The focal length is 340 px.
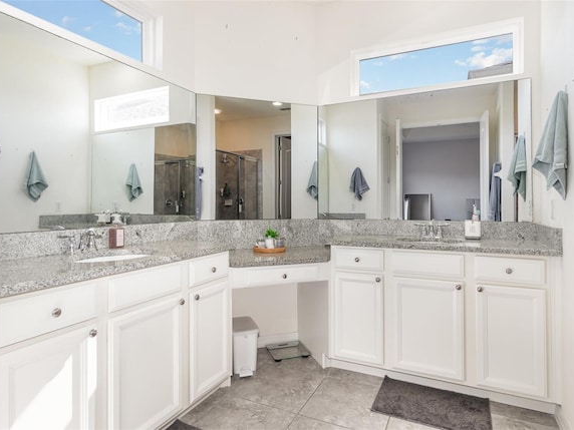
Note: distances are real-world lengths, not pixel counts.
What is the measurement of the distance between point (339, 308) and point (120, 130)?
187 cm

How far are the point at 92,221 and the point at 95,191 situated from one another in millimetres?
174

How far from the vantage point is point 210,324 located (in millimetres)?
2012

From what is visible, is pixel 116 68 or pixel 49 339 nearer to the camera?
pixel 49 339

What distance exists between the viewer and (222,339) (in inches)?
83.3

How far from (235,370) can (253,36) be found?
2592mm

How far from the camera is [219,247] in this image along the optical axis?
6.99 ft

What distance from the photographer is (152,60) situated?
7.87ft

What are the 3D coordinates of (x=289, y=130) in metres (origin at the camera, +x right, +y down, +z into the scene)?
(0.02, -0.72, 2.89)

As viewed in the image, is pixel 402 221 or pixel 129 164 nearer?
pixel 129 164

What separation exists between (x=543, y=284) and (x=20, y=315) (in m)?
2.42

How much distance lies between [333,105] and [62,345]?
8.33 ft

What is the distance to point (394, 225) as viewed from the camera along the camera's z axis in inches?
108

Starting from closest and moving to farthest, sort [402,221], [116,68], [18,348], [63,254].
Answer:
[18,348] → [63,254] → [116,68] → [402,221]

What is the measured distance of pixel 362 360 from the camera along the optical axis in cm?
234

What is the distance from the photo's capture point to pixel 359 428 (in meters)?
1.81

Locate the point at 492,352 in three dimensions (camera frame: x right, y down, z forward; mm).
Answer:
(1217, 815, 1993)

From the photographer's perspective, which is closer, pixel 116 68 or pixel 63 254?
pixel 63 254

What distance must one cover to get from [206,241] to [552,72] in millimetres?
2508

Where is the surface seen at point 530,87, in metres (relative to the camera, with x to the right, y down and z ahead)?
(1.68, -0.88, 2.31)

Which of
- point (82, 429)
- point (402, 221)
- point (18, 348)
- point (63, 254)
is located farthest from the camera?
point (402, 221)

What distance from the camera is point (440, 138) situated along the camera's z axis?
8.69ft

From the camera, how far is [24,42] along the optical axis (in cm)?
166
